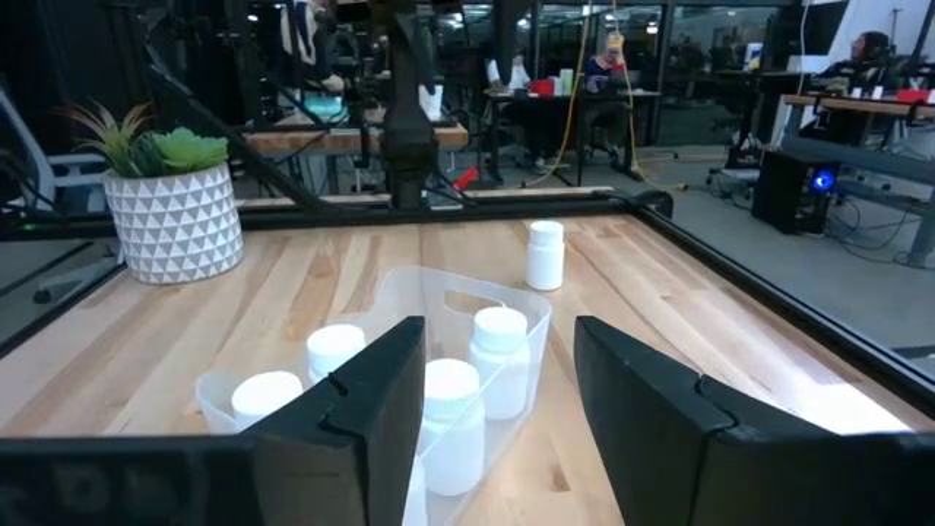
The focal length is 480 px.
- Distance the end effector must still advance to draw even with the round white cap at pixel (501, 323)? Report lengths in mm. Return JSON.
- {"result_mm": 187}
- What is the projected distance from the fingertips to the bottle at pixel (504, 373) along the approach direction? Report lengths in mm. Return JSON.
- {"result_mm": 140}
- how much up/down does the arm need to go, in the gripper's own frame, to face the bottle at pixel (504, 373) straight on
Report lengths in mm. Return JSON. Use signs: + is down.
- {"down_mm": 101}
